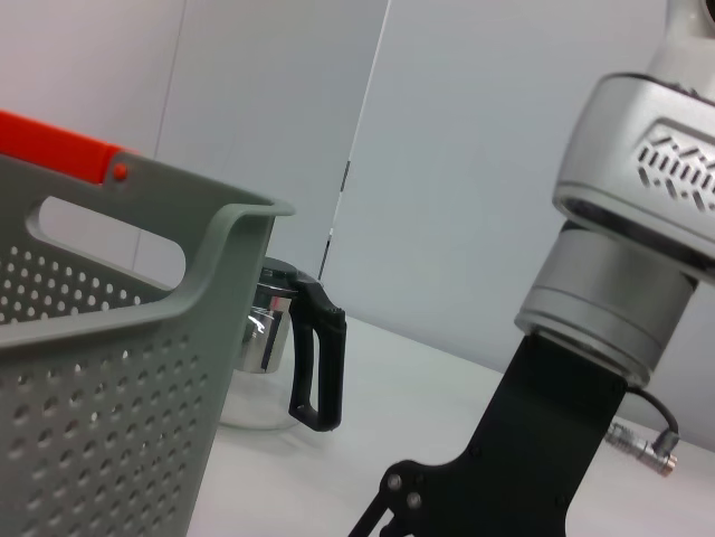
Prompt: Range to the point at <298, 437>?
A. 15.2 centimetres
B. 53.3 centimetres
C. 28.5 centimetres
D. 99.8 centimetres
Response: B. 53.3 centimetres

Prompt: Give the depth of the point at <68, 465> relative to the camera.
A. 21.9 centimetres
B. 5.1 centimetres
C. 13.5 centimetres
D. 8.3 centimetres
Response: A. 21.9 centimetres

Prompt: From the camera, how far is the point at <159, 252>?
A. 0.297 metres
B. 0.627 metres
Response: B. 0.627 metres

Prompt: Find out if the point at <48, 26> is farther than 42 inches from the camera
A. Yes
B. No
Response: B. No

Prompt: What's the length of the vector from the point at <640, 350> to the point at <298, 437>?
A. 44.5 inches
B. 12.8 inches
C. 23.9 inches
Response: B. 12.8 inches

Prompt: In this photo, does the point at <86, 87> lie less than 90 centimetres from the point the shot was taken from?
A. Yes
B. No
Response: A. Yes

